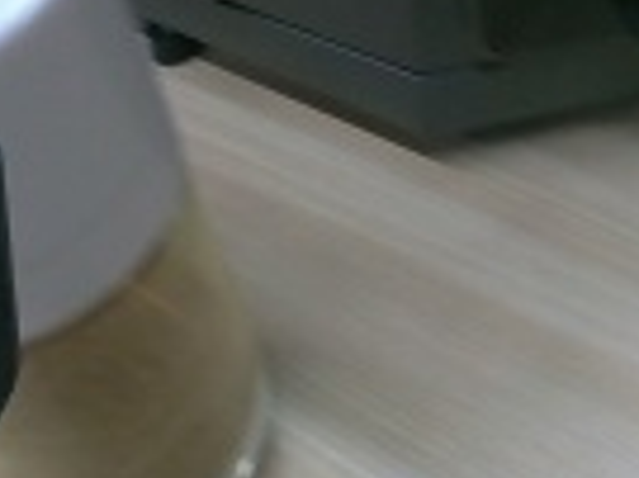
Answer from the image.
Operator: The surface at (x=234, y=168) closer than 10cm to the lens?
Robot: nope
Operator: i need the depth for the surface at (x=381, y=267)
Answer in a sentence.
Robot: The surface at (x=381, y=267) sits about 21.8cm away.
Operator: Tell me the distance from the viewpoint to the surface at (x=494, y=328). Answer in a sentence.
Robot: It's about 20.3cm away.
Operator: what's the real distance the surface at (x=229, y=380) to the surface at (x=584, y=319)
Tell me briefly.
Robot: roughly 7.5cm
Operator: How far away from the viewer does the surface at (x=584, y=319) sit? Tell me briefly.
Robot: Looks like 20.1cm.
